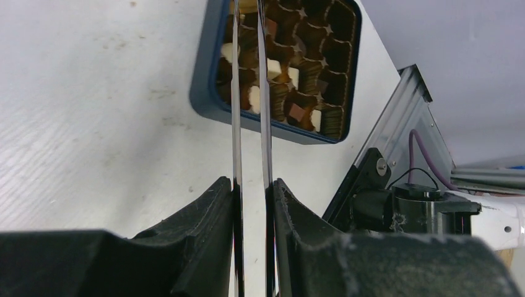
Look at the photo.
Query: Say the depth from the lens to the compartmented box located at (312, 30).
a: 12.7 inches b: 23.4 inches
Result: a
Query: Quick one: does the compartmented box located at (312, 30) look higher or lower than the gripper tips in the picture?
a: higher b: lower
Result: a
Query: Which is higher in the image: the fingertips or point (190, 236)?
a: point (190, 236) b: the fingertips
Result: b
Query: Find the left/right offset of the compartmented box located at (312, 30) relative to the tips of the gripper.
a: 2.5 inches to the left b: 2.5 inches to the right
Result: b
